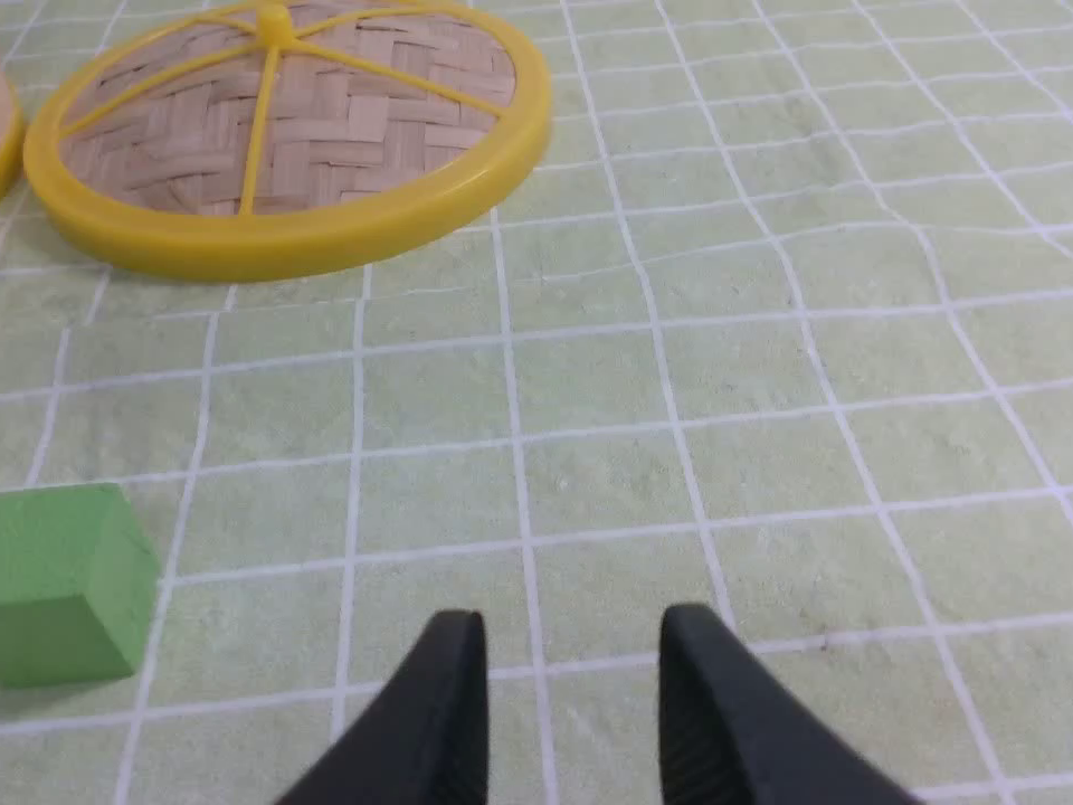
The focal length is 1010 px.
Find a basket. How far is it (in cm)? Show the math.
Location: (290, 135)
Edge pixels: (25, 155), (549, 124)
Size in pixels = sqrt((549 - 25)**2 + (155 - 124)**2) = 525 px
Real size ~ 19.3 cm
Depth = focal length * real size / size in pixels = 1010 * 19.3 / 525 = 37.1 cm
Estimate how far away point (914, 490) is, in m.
0.26
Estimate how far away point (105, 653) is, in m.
0.23
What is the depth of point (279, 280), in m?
0.34
